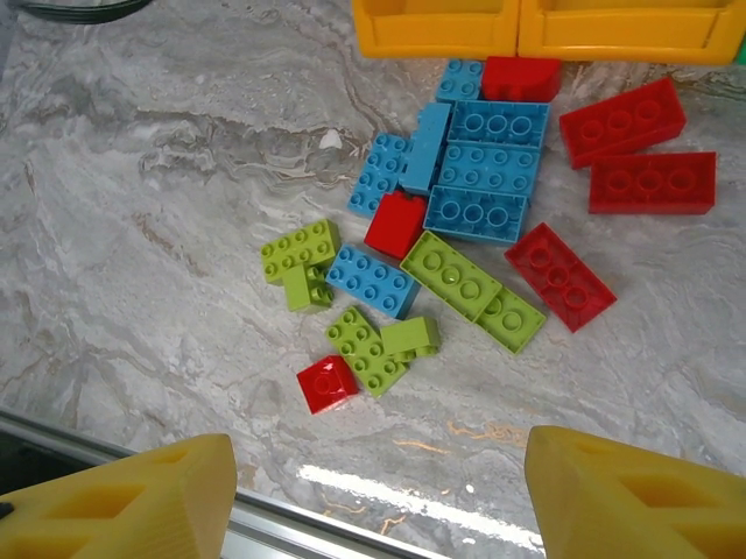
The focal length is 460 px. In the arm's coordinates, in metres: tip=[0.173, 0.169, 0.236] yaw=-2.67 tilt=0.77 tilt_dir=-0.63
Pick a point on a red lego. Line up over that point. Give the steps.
Red lego: pixel (544, 261)
Spot straight below the gripper: (517, 404)
Offset right in the image ≈ 0.026 m
Offset up in the image ≈ 0.087 m
Image right, in the arm's axes = (cos(yaw), sin(yaw)) = (cos(-2.67), sin(-2.67)) = (-0.891, -0.454)
Image up, in the arm's axes = (-sin(yaw), cos(yaw)) = (0.454, -0.891)
Move = offset right × image right + offset up × image up = 0.026 × (-0.891, -0.454) + 0.087 × (0.454, -0.891) = (0.016, -0.089) m
Target = tip + move = (0.173, 0.169) + (0.016, -0.089) = (0.189, 0.080) m
Distance to move = √(0.016² + (-0.089)²) = 0.090 m
Already lined up (within 0.02 m)? 0.090 ≥ 0.02, so no
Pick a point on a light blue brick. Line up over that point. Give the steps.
Light blue brick: pixel (385, 165)
Spot straight below the gripper: (517, 404)
Offset right in the image ≈ -0.076 m
Offset up in the image ≈ 0.171 m
Image right, in the arm's axes = (cos(yaw), sin(yaw)) = (cos(-2.67), sin(-2.67)) = (-0.891, -0.454)
Image up, in the arm's axes = (-sin(yaw), cos(yaw)) = (0.454, -0.891)
Move = offset right × image right + offset up × image up = -0.076 × (-0.891, -0.454) + 0.171 × (0.454, -0.891) = (0.145, -0.118) m
Target = tip + move = (0.173, 0.169) + (0.145, -0.118) = (0.318, 0.051) m
Distance to move = √(0.145² + (-0.118)²) = 0.187 m
Already lined up (within 0.02 m)? 0.187 ≥ 0.02, so no
